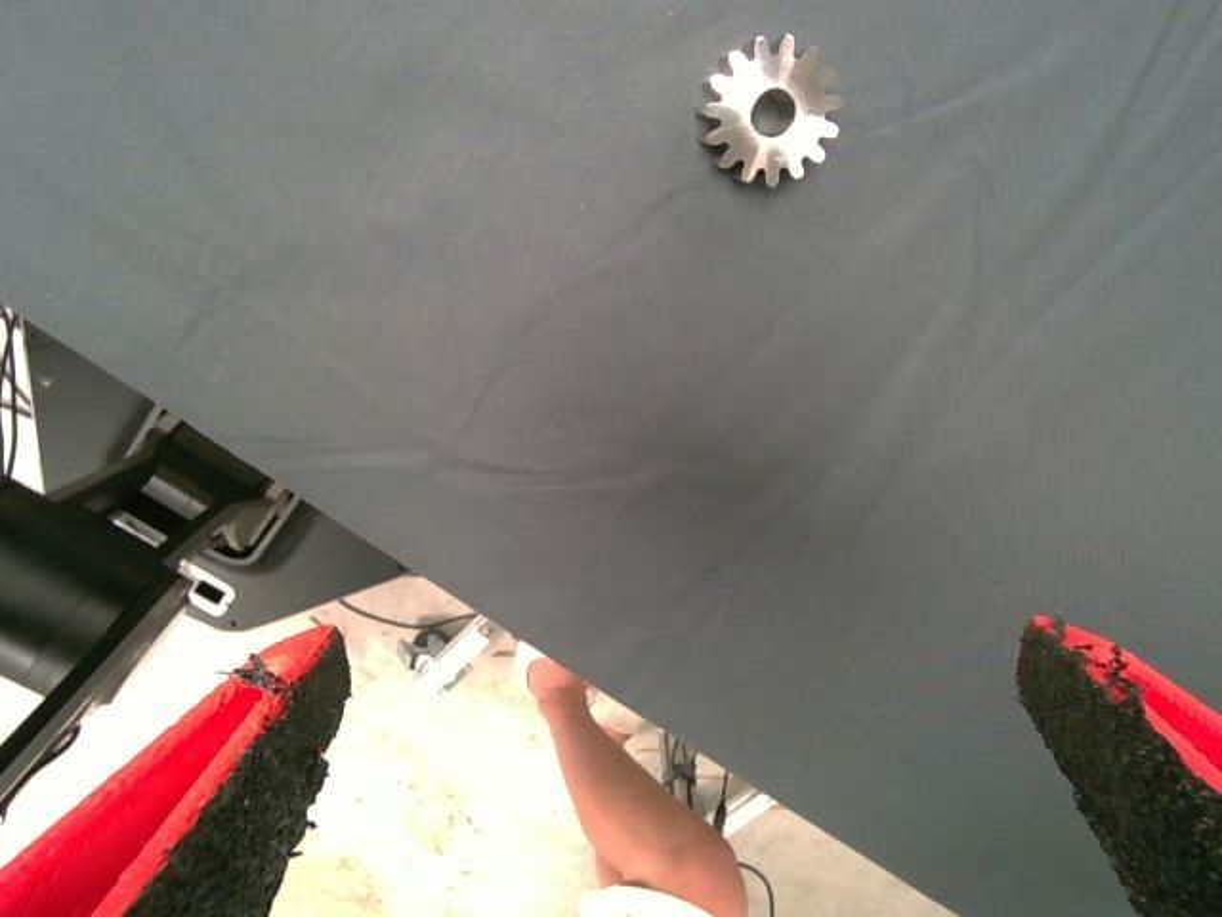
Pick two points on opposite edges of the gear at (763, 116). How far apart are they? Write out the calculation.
Real span ≈ 4.5 cm
Edge pixels: (721, 145), (831, 71)
Span in the image = sqrt((831 - 721)^2 + (145 - 71)^2) = 133 px
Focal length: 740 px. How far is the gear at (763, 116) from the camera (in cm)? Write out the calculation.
Depth = focal length * real span / span in the image = 740 * 4.5 / 133 = 25.0 cm
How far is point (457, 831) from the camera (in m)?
1.533
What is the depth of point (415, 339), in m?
0.314
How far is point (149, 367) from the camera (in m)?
0.311
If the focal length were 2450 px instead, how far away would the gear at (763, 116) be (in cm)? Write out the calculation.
Depth = focal length * real span / span in the image = 2450 * 4.5 / 133 = 82.9 cm
